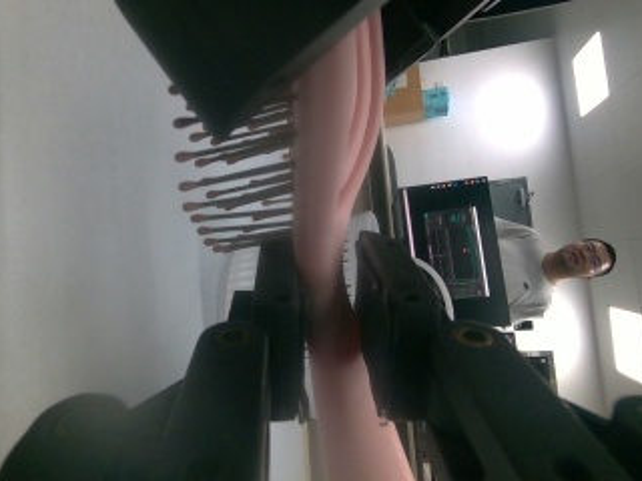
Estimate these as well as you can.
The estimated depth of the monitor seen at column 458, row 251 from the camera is 5.9 ft.
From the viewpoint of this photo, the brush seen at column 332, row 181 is 0.3 ft away.
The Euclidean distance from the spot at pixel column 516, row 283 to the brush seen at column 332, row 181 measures 6.3 ft.
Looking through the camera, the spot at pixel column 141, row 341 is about 0.6 ft away.
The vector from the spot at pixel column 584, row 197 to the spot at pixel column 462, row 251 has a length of 8.5 ft.
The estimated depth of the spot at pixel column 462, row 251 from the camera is 5.9 ft.
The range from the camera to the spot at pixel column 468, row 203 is 5.9 ft.
